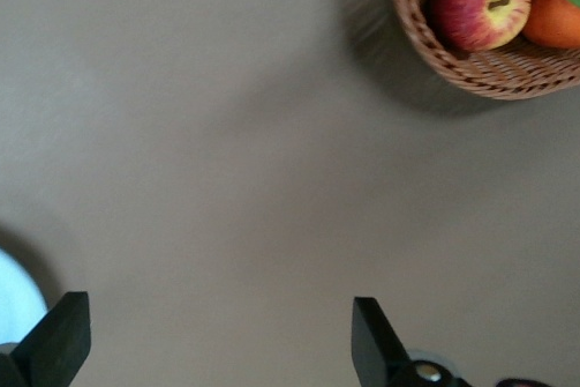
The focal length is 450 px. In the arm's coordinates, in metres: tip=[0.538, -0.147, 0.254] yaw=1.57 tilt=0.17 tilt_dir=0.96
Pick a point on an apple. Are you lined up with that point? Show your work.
Apple: at (480, 6)
Spot straight below the gripper: (199, 169)
Offset right in the image ~ 0.220 m
Offset up in the image ~ 0.136 m
Image right, in the arm's axes = (cos(yaw), sin(yaw)) = (cos(1.57), sin(1.57)) = (0.001, 1.000)
Image up, in the arm's axes = (-sin(yaw), cos(yaw)) = (-1.000, 0.001)
Move = offset right * image right + offset up * image up = 0.220 * (0.001, 1.000) + 0.136 * (-1.000, 0.001) = (-0.136, 0.220) m
Goal = tip + move = (0.538, -0.147) + (-0.136, 0.220) = (0.402, 0.073) m
Distance to move = sqrt((-0.136)**2 + 0.220**2) = 0.259 m
Lined up (within 0.02 m)? 0.259 >= 0.02, so no
